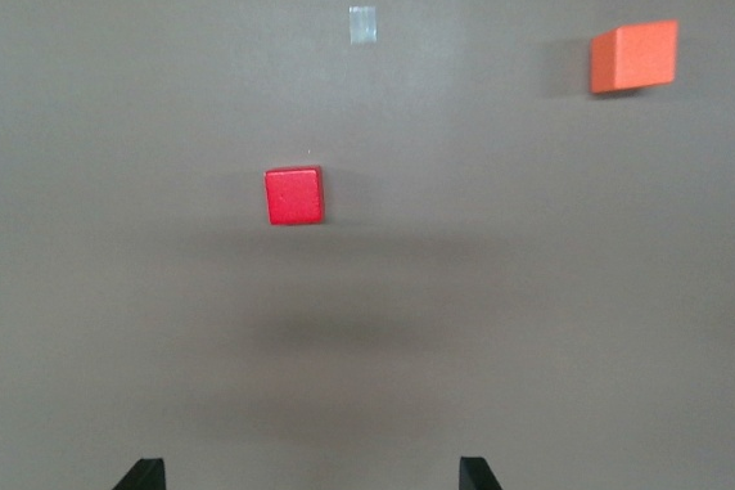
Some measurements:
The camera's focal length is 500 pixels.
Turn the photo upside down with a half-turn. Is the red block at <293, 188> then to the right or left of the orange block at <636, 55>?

right

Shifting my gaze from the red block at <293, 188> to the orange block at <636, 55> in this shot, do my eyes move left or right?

right

